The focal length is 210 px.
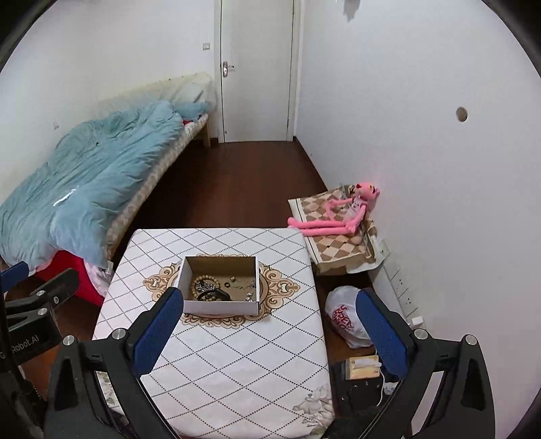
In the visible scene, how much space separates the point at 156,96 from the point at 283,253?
2.32 metres

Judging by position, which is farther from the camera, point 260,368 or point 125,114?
point 125,114

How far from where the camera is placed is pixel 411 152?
0.57m

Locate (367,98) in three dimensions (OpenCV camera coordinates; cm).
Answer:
(47.0, -63.3, 77.6)

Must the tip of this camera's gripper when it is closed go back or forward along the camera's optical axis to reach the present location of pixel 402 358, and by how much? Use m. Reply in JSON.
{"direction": "back", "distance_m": 0.071}

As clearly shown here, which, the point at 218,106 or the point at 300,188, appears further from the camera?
the point at 218,106

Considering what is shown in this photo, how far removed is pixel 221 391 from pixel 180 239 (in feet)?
1.46

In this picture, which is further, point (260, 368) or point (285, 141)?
point (285, 141)

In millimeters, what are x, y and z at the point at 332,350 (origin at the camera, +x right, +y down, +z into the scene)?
(265, 502, 737)

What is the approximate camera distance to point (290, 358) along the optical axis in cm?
36.4

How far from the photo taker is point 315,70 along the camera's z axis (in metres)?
1.37

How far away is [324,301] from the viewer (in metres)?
0.92

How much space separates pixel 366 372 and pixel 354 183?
36.32 inches

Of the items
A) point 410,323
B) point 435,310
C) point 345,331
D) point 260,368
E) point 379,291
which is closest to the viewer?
point 260,368

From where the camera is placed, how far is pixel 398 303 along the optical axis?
674 millimetres

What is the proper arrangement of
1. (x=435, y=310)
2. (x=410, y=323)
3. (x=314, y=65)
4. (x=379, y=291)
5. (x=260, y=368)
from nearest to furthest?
(x=260, y=368) < (x=435, y=310) < (x=410, y=323) < (x=379, y=291) < (x=314, y=65)

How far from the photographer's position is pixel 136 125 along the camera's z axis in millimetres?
1398

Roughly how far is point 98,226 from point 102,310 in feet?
0.93

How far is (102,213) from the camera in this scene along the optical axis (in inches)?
21.35

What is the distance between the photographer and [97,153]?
1.01 meters

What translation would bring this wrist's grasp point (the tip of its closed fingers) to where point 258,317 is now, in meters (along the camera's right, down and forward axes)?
(-0.025, 0.157, 0.304)

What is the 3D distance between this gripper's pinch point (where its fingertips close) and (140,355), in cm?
8.8

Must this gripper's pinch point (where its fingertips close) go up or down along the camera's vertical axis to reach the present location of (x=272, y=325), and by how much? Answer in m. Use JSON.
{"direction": "down", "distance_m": 0.172}

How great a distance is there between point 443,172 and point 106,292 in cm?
119.0

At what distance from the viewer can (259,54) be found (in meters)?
1.67

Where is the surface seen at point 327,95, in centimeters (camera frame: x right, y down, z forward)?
(42.2, -96.5, 123.8)

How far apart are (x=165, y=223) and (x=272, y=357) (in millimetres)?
1216
